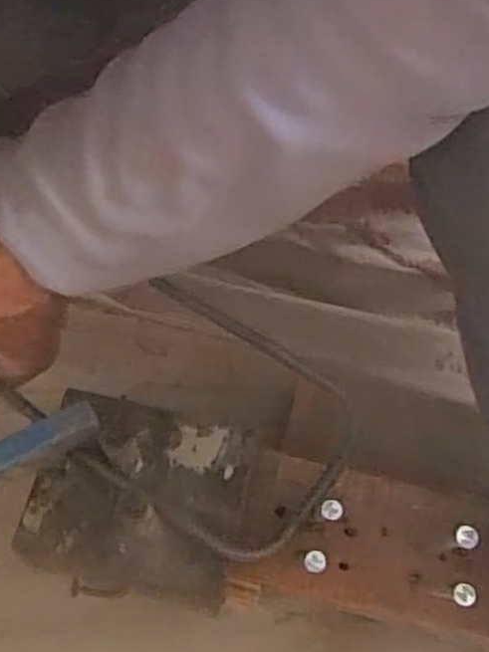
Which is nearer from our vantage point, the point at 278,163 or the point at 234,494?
the point at 278,163

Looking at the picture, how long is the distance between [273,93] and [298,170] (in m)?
0.032

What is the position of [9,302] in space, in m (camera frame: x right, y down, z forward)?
(-0.093, -0.009, 0.282)

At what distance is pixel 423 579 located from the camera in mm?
318

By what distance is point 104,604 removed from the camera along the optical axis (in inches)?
14.73

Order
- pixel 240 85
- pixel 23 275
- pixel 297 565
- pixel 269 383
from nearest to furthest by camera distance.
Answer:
1. pixel 240 85
2. pixel 23 275
3. pixel 297 565
4. pixel 269 383

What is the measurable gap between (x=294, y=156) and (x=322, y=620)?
245mm

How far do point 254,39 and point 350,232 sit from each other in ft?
0.838

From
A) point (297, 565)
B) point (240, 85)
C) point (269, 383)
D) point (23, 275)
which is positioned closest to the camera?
point (240, 85)

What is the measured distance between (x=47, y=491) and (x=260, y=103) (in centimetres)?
18.1

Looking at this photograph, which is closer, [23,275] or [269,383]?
[23,275]

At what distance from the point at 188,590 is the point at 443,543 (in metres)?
0.114

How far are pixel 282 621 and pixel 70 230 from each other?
9.29 inches

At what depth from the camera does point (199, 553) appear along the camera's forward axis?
0.989 feet

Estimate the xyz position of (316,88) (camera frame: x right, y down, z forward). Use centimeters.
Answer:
(2.2, -7.5, 24.6)

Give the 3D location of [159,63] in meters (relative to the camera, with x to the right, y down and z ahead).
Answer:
(-0.030, -0.091, 0.263)

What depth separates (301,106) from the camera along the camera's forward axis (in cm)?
24.9

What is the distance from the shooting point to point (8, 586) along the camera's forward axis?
14.62 inches

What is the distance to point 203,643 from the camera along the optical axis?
0.369 metres

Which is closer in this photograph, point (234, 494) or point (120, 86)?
point (120, 86)

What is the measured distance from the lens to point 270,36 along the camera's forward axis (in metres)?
0.242

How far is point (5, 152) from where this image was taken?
28.4 centimetres

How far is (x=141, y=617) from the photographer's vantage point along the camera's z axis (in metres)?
0.371
